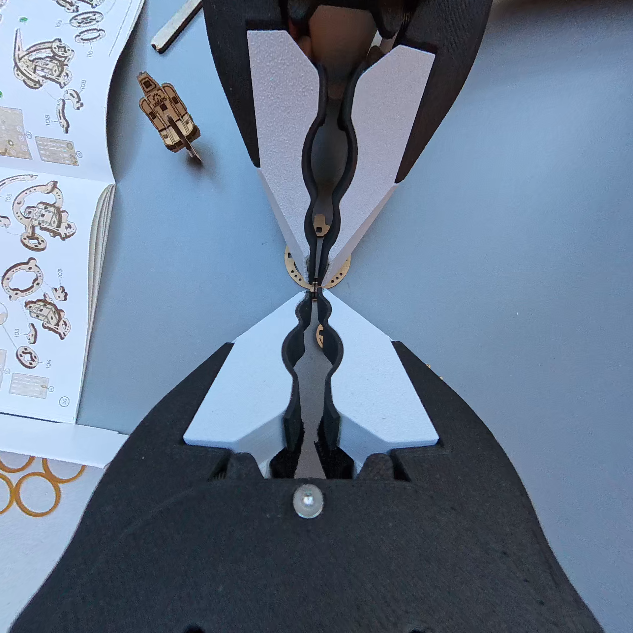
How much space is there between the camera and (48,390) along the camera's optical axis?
0.166 meters

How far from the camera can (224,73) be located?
9.4cm

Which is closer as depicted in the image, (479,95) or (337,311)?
(337,311)

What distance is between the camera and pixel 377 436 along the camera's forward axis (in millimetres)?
65

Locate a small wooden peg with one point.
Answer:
(314,287)

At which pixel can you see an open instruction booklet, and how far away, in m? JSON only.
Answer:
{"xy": [44, 205], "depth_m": 0.159}

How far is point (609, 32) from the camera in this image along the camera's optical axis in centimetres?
16.2

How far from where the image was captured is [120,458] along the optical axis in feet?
0.201

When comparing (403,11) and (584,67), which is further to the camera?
(584,67)

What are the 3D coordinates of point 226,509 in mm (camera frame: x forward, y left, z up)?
(49, 17, -36)

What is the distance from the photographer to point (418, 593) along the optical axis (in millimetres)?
40

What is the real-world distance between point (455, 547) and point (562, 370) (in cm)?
17.0

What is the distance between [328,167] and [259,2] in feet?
0.283

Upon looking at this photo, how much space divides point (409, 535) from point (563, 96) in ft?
0.815

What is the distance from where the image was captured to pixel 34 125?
159mm

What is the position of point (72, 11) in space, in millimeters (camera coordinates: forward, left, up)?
(165, 151, 189)

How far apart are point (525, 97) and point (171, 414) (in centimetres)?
24.9

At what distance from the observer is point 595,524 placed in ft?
0.515
